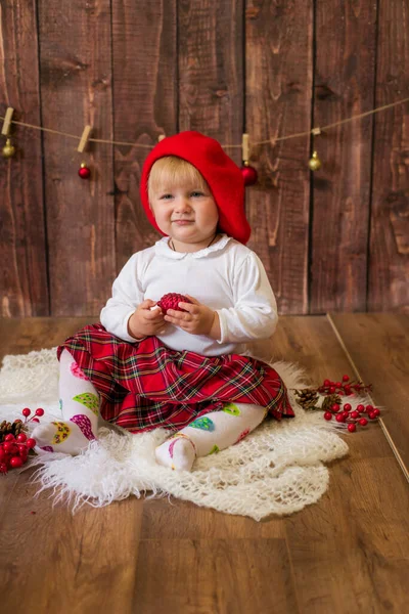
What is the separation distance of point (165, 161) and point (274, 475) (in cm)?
60

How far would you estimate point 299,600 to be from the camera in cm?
95

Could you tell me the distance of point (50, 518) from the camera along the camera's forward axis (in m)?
1.14

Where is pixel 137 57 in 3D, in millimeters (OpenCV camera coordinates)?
(-177, -660, 2047)

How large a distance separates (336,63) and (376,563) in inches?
56.3

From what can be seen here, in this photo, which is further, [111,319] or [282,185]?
[282,185]

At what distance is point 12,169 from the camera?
211 centimetres

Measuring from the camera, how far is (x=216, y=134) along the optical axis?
2096 millimetres

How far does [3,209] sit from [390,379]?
44.8 inches

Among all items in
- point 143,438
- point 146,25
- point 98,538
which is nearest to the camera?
point 98,538

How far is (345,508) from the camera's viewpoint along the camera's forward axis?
117 cm

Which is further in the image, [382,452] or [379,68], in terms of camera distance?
[379,68]

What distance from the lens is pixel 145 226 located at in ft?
7.04

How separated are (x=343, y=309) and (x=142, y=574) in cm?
136

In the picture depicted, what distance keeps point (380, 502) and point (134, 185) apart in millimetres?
1220

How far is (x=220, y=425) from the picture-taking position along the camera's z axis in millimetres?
1340

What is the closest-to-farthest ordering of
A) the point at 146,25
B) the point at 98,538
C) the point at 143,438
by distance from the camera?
the point at 98,538
the point at 143,438
the point at 146,25

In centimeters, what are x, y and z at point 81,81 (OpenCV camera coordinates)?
(-33, -60, 206)

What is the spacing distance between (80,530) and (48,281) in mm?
1177

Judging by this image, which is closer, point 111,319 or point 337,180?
point 111,319

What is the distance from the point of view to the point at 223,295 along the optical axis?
1.46m

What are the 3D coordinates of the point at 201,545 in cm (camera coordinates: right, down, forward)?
(0, 33, 107)

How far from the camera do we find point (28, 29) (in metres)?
2.03
